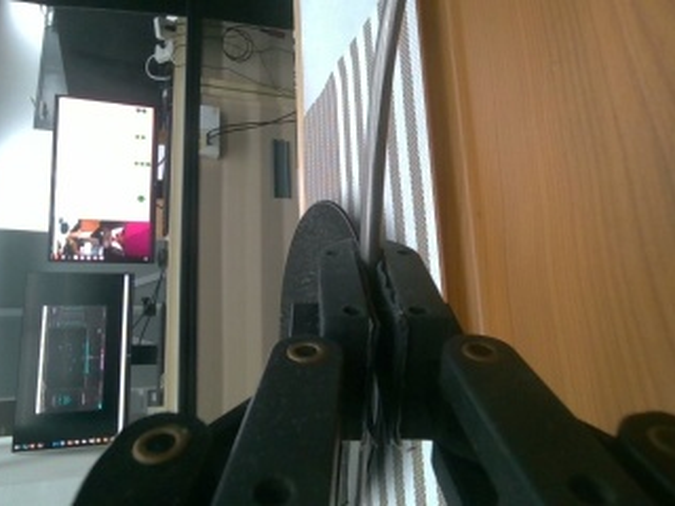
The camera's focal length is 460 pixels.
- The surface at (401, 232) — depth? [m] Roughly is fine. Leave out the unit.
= 0.3
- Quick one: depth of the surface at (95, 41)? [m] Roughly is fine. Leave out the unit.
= 1.6
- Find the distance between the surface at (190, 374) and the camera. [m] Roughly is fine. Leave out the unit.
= 1.0
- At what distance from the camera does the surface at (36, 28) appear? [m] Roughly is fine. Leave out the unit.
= 3.6
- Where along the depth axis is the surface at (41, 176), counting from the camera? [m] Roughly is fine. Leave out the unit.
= 3.4
